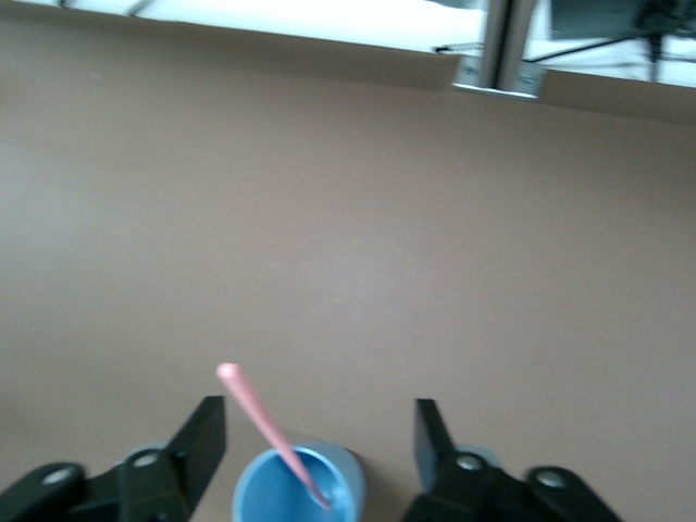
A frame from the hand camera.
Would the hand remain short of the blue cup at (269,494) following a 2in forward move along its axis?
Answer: Yes
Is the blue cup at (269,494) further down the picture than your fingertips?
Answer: Yes
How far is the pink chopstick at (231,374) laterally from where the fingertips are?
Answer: Left by 3.5cm
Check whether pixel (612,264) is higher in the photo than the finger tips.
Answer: Yes
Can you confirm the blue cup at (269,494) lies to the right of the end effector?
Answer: No
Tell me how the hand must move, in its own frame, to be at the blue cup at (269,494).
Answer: Left by 4.7cm, down by 12.4cm and forward by 12.6cm
